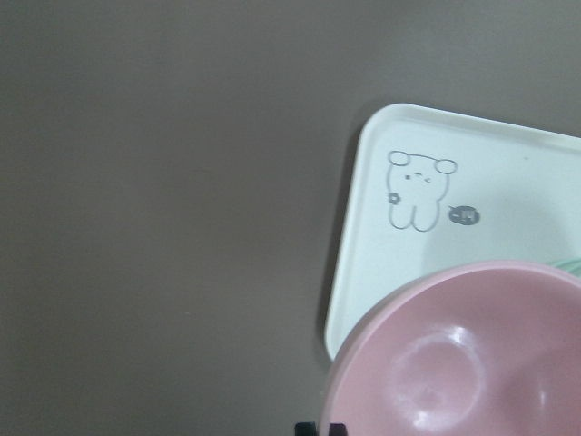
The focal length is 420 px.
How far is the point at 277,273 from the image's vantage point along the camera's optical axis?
0.335 metres

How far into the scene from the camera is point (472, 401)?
0.677ft

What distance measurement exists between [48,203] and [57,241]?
2.9 cm

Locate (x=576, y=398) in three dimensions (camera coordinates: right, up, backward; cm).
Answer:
(13.0, -8.1, -19.0)

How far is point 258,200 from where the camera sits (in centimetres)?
33.1

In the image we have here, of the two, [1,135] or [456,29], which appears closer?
[1,135]

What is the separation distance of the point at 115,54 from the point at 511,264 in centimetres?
29.7

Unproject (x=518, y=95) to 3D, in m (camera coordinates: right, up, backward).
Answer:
(0.193, 0.106, -0.357)

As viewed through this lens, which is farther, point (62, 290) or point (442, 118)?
point (442, 118)

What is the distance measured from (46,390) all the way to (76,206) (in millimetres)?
140

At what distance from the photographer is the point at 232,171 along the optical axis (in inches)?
12.91

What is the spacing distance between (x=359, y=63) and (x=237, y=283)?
0.659ft

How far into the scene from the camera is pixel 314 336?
1.118 feet

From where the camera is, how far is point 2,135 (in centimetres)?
30.5

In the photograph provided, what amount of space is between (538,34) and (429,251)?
208 mm

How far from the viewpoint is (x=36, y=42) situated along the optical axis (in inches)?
12.04

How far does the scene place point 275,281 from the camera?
335mm

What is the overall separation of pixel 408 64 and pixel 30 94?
0.290m

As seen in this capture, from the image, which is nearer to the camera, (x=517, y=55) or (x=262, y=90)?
(x=262, y=90)

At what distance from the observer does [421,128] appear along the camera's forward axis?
0.346 m

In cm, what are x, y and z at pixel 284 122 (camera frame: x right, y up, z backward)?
(-0.5, 7.7, -33.2)
